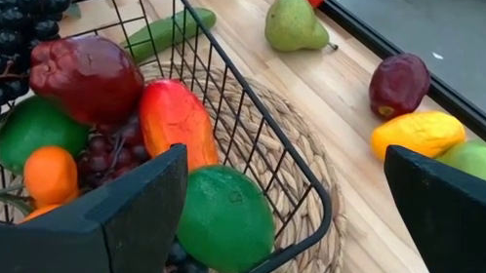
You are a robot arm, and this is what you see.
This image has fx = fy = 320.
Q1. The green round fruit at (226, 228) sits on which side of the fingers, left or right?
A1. Left.

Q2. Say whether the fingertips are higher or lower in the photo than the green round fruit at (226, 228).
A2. Higher.

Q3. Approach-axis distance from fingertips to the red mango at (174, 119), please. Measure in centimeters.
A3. 15.0 cm.

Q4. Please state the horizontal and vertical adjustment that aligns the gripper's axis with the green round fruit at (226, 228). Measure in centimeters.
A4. Left by 3.4 cm, down by 9.6 cm.

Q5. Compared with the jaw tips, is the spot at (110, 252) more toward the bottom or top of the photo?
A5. Bottom.

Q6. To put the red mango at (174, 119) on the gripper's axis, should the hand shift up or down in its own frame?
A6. Down.

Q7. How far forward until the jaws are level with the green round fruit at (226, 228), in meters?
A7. 0.070 m.

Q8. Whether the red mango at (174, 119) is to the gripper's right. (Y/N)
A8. N.

